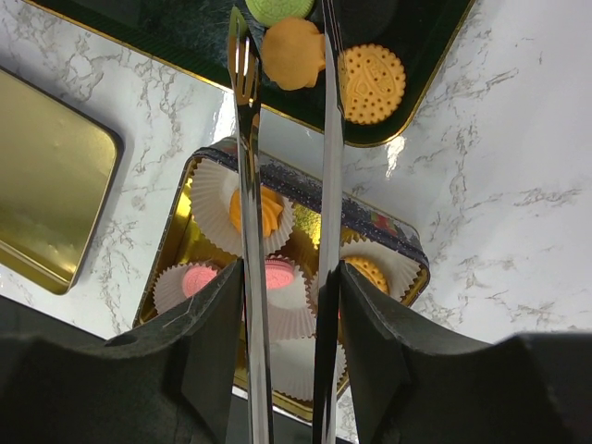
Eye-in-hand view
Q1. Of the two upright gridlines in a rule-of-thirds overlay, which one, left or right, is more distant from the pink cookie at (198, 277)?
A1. Right

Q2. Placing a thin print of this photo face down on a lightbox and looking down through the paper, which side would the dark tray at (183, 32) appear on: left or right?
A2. Right

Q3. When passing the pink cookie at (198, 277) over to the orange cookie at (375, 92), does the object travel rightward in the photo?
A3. Yes

